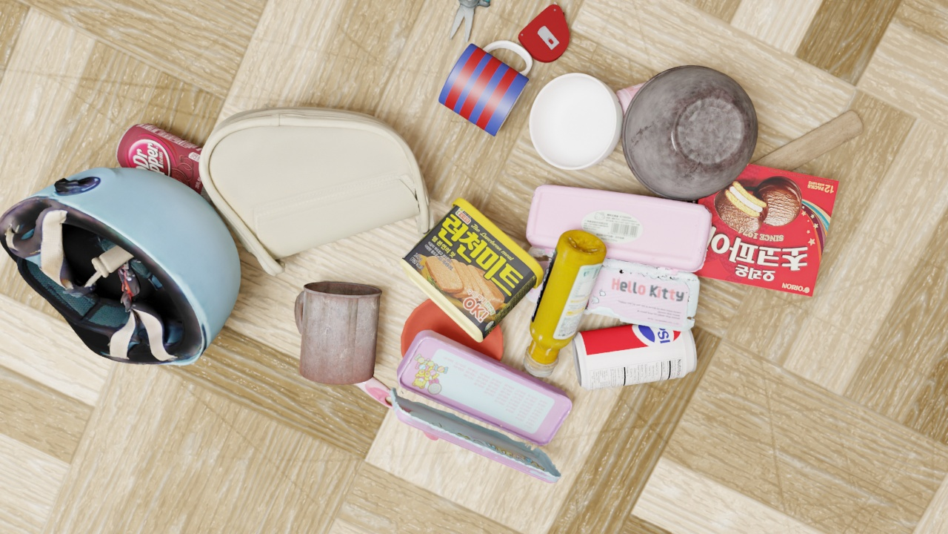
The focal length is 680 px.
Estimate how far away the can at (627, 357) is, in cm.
80.2
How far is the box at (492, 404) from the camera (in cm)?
76.5
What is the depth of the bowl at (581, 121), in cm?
77.1
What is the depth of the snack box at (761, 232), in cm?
77.9
